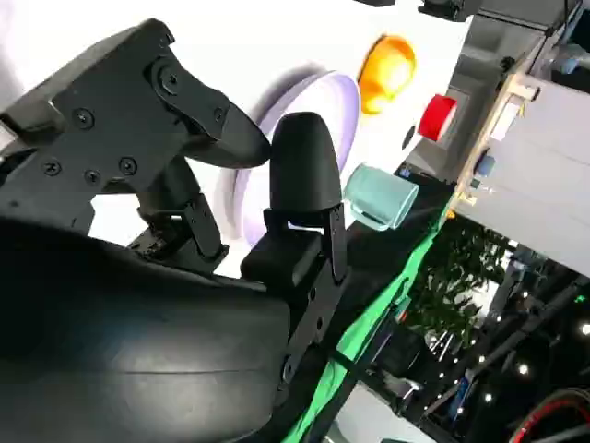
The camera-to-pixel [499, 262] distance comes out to 3.78 meters.
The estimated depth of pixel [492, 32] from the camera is 1.73 meters.
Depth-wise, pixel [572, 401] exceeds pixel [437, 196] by 3.18 meters.
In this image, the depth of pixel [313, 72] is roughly 0.34 meters.
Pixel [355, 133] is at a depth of 0.43 meters.
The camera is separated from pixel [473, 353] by 4.96 meters.
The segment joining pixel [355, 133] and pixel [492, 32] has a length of 1.77 meters.
